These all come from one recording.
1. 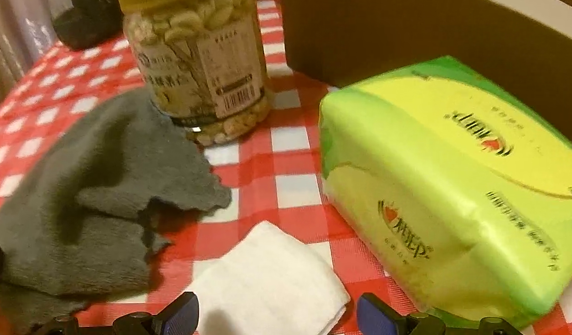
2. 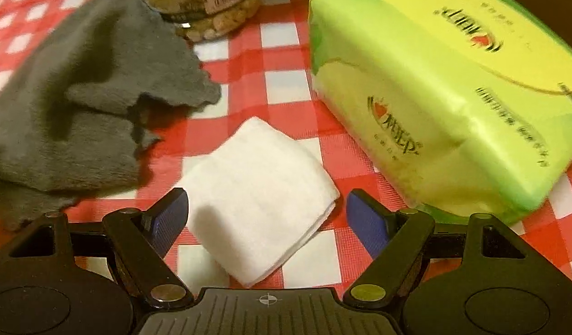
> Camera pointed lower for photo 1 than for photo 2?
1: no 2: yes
1
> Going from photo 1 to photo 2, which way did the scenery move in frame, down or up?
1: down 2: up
2
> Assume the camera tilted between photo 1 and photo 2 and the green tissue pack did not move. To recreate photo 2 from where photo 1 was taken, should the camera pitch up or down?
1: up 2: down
2
